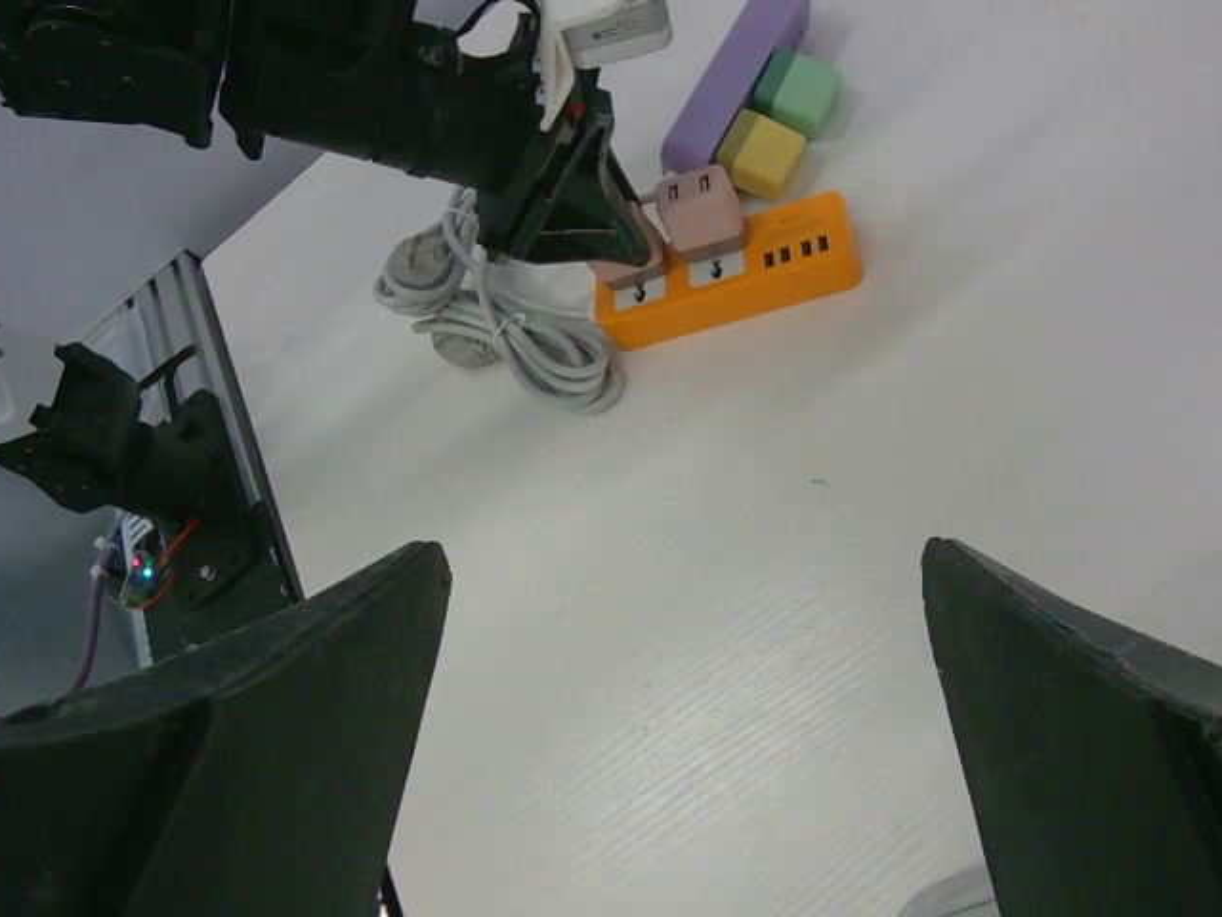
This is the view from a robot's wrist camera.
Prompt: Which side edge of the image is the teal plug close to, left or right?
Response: right

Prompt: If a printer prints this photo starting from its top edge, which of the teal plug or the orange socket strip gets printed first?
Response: the teal plug

